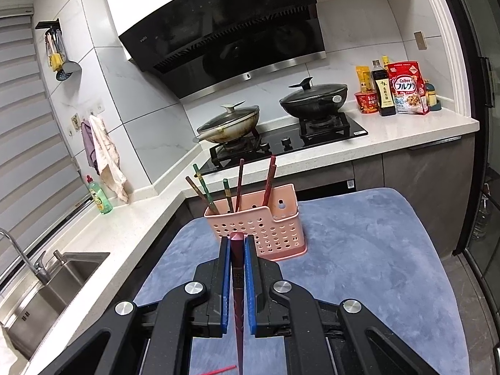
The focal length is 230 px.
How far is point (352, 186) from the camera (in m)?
0.759
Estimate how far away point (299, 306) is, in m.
0.064
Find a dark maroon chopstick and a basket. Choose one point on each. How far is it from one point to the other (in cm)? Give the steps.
Dark maroon chopstick: pixel (271, 164), depth: about 43.4 cm
Basket: pixel (275, 225), depth: about 43.0 cm
Gap across the image: about 11.8 cm
Depth gap = 43.4 - 43.0 = 0.4 cm
Total distance = sqrt(gap across the image^2 + depth gap^2) = sqrt(11.8^2 + 0.4^2) = 11.8 cm
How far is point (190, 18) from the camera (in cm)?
75.0
